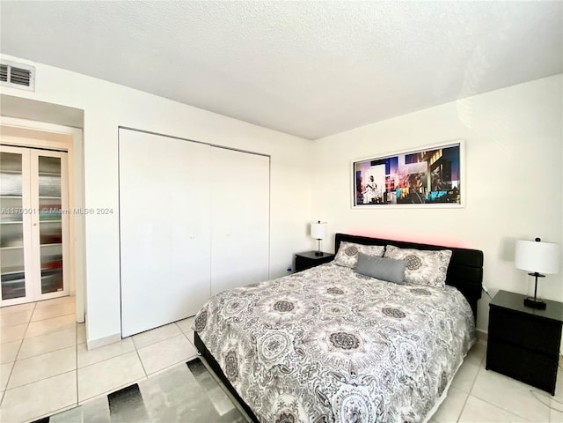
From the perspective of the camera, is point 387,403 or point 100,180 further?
point 100,180

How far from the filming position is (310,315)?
1748mm

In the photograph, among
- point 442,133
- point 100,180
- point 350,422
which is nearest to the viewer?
point 350,422

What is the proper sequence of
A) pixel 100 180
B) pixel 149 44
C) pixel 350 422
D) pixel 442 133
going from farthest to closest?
1. pixel 442 133
2. pixel 100 180
3. pixel 149 44
4. pixel 350 422

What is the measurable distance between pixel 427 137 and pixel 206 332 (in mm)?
3142

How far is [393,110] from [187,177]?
2.62 metres

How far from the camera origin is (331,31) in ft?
5.36

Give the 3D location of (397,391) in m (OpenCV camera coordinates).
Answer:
(0.60, 0.93, 1.25)

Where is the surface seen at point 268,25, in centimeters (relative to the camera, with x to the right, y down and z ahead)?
(-8, -122, 160)

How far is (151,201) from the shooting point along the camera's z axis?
2.67 meters

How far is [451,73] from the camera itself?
2.13 meters

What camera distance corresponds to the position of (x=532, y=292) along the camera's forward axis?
227cm

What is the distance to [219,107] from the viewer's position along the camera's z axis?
2941 mm

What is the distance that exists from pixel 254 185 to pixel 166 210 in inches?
49.7

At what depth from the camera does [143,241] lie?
2.63 meters

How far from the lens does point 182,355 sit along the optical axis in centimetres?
225

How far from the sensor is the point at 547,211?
85.9 inches

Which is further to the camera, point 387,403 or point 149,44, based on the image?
point 149,44

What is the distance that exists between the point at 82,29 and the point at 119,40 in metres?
0.21

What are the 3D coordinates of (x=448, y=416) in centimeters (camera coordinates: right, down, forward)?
(110, 135, 160)

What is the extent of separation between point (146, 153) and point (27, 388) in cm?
215

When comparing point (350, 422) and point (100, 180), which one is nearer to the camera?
point (350, 422)

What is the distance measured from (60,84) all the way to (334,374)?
10.1 feet
